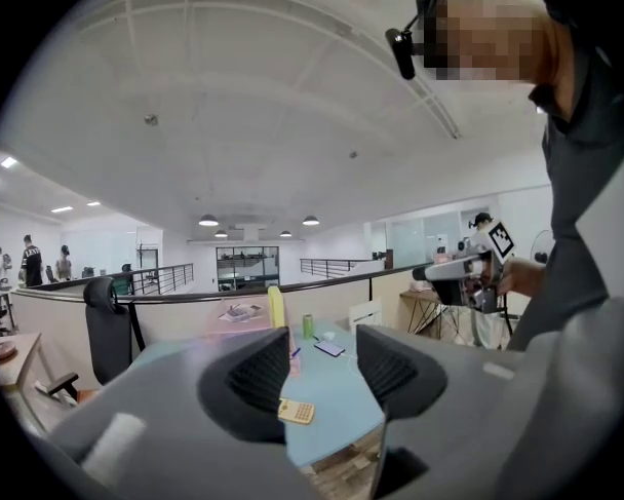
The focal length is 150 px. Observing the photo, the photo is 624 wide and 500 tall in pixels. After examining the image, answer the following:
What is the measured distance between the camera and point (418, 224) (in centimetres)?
459.6

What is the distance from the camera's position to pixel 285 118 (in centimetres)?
231.5

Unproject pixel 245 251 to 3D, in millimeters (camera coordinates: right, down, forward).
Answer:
(-3330, 45, 7468)

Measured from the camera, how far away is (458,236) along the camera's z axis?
3.485 metres

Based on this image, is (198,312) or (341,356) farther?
(198,312)

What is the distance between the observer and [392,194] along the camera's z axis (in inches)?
136.26

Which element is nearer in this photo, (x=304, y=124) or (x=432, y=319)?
(x=432, y=319)

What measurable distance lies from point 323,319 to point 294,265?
6607 mm

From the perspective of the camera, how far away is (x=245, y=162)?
3.488m

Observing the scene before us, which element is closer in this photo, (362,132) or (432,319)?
(432,319)

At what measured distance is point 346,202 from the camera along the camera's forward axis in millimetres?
4936

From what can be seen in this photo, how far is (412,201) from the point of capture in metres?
3.047

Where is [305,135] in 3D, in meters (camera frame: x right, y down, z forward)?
(-0.152, -2.368, 2.769)

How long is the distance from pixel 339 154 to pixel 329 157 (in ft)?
0.821

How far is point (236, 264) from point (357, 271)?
6158 mm

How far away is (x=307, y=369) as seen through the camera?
0.572 metres

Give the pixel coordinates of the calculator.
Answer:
(296,411)

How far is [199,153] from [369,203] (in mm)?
4501
